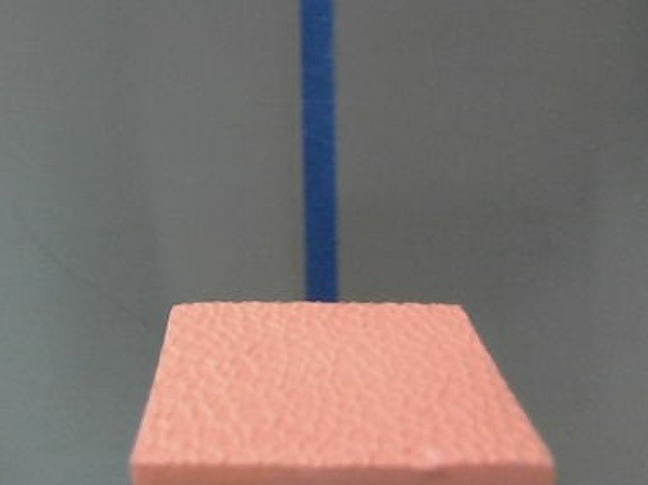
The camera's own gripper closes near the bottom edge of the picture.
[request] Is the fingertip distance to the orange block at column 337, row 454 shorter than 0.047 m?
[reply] No
